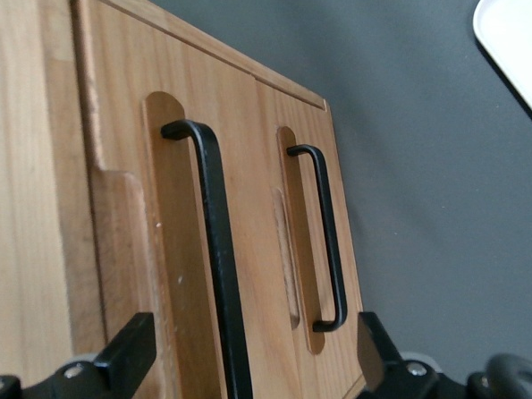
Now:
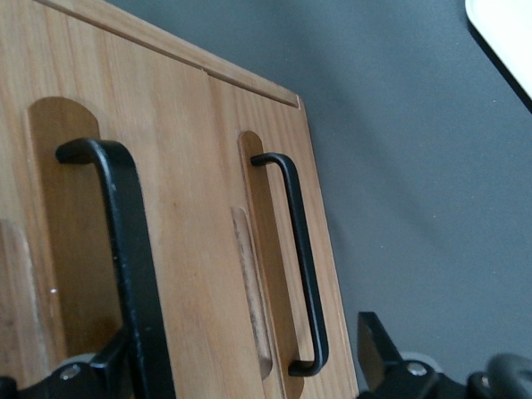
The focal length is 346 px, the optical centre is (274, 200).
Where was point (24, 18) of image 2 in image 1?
[142, 37]
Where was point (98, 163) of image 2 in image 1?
[194, 136]
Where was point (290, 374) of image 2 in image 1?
[313, 330]
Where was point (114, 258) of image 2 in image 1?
[204, 201]
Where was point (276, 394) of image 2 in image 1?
[302, 344]
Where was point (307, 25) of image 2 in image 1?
[333, 38]
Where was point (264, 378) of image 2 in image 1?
[293, 329]
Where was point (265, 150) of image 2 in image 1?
[298, 143]
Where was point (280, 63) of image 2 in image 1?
[308, 71]
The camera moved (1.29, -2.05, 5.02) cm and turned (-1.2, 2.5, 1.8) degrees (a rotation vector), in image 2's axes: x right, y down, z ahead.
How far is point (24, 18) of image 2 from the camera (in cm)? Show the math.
In image 1: (142, 37)
Lens distortion: small
Without the rotation = (142, 37) rotated by (1.2, -2.5, -1.8) degrees = (118, 30)
Parallax in x = 118 - 24 = 94 px
Pixels from centre = 118 - 274 = -156 px
Depth = (focal length × move right - pixels from centre × move ahead) / parallax = (346 × 1.29 - (-156) × 5.02) / 94 = (446.34 - (-783.12)) / 94 = 1229.46 / 94 = 13.1 cm
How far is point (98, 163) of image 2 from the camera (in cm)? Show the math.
In image 1: (194, 136)
Lens distortion: small
Without the rotation = (194, 136) rotated by (1.2, -2.5, -1.8) degrees = (175, 131)
Parallax in x = 175 - 98 = 77 px
Pixels from centre = 175 - 274 = -99 px
Depth = (focal length × move right - pixels from centre × move ahead) / parallax = (346 × 1.29 - (-99) × 5.02) / 77 = (446.34 - (-496.98)) / 77 = 943.32 / 77 = 12.3 cm
